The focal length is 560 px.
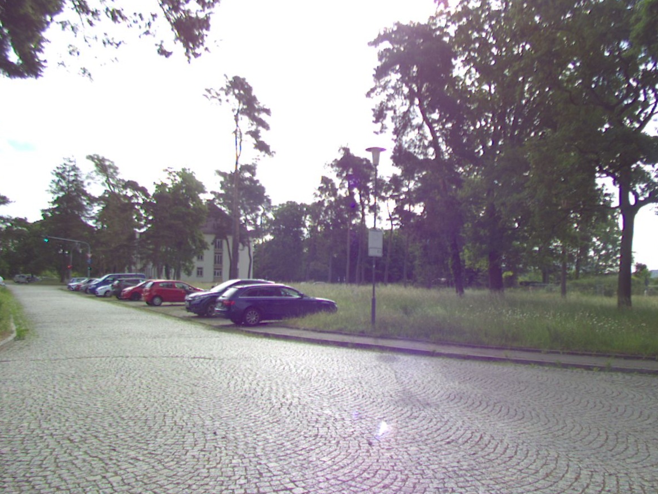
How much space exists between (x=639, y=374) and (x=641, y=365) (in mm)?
529

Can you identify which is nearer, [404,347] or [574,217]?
[404,347]

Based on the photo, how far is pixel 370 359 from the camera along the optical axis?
450 inches

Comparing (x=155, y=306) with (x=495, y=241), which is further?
(x=495, y=241)

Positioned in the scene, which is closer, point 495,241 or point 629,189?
point 629,189

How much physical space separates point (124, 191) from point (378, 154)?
214ft

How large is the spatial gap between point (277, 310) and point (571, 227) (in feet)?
64.2

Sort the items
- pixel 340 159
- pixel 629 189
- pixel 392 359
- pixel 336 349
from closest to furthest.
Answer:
pixel 392 359 → pixel 336 349 → pixel 629 189 → pixel 340 159

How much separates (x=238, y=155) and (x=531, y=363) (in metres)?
49.6

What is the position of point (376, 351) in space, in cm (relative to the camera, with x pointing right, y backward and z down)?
(114, -1330, 243)

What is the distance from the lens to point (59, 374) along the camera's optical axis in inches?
356

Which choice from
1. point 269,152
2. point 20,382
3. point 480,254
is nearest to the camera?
point 20,382

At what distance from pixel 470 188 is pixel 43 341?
34632 millimetres

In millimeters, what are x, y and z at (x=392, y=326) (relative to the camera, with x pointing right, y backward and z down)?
(1793, -15769, 2187)

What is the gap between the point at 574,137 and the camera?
22159 mm

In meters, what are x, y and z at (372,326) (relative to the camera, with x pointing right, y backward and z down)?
(1.25, -16.02, 2.22)

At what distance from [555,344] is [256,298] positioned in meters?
10.4

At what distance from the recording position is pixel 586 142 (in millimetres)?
24746

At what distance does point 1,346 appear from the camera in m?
12.9

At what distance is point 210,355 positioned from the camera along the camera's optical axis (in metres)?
11.4

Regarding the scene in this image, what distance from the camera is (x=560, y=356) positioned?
12365 millimetres

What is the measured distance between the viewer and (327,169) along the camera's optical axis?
7872 cm

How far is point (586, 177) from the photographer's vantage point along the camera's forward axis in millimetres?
21337
